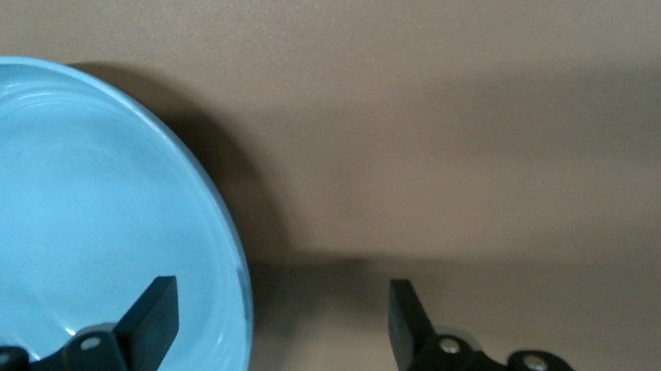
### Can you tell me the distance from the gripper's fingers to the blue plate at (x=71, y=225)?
4.5 inches.

